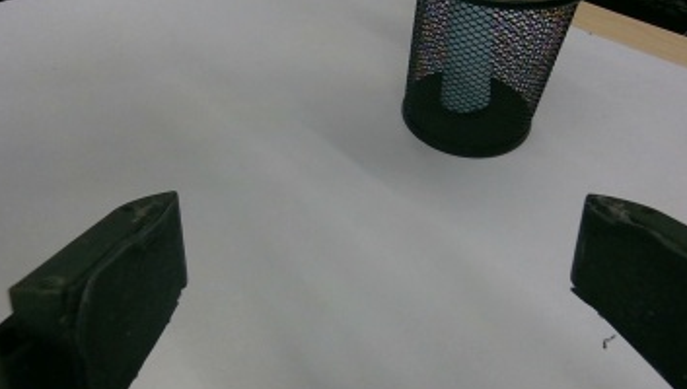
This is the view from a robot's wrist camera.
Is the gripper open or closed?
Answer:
Open
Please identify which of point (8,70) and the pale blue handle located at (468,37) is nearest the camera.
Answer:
the pale blue handle located at (468,37)
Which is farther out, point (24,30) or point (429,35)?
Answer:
point (24,30)
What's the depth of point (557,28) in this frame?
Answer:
19.8 cm
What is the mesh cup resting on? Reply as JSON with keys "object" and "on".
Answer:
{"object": "mesh cup", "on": "white surface"}
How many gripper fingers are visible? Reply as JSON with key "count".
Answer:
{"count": 2}
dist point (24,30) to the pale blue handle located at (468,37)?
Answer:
37.9 cm
